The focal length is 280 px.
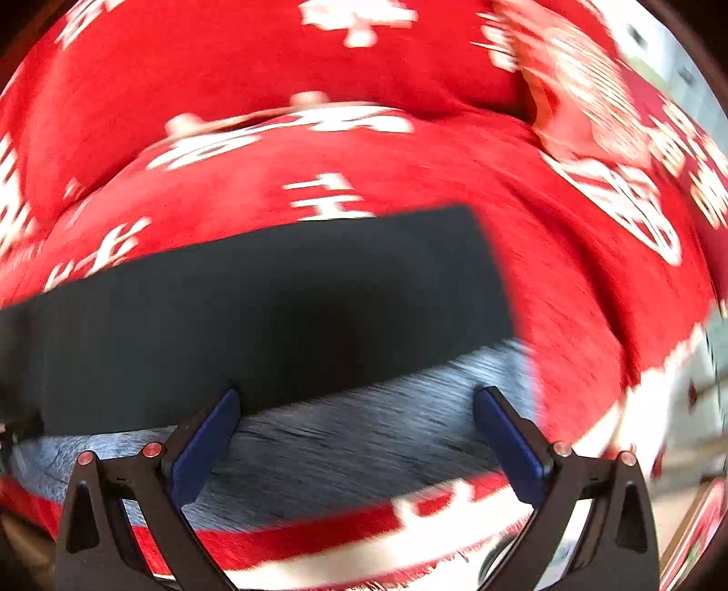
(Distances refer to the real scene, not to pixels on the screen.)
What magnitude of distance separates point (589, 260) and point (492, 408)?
0.190m

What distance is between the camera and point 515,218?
0.201m

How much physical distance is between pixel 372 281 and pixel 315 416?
69 millimetres

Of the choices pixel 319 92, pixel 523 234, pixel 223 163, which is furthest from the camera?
pixel 319 92

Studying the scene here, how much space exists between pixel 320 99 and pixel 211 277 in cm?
36.7

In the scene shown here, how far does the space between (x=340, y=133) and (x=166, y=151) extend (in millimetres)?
264

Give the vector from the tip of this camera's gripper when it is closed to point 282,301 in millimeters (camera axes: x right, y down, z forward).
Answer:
(-37, -41, 1)

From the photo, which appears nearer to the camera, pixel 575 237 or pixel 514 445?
pixel 514 445

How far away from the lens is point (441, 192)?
8.28 inches

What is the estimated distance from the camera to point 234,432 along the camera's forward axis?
10.5cm

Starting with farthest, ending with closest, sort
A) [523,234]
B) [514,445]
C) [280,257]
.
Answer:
1. [523,234]
2. [280,257]
3. [514,445]

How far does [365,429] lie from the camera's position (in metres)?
0.114

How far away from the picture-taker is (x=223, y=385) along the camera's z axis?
0.375 ft

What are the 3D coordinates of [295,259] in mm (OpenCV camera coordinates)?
(-32, -26, 139)

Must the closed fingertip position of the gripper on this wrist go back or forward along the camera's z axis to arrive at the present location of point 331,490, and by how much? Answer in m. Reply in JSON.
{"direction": "back", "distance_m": 0.025}

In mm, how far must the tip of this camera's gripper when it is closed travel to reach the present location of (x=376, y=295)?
44

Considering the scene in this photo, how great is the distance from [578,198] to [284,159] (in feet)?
1.076

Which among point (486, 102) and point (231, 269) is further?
point (486, 102)

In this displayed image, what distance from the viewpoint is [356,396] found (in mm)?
119

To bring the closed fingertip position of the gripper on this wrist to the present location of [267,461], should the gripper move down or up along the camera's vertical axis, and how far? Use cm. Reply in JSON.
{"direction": "down", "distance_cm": 3.1}

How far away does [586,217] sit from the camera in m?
0.207

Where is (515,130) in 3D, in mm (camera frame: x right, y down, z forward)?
(262, -298, 337)

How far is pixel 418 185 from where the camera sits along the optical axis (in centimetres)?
21.6

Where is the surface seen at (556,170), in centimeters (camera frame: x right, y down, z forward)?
(26.6, -18.7, 26.8)

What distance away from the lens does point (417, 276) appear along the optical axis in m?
0.140

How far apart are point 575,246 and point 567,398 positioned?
14.4cm

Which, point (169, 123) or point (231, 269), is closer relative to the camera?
point (231, 269)
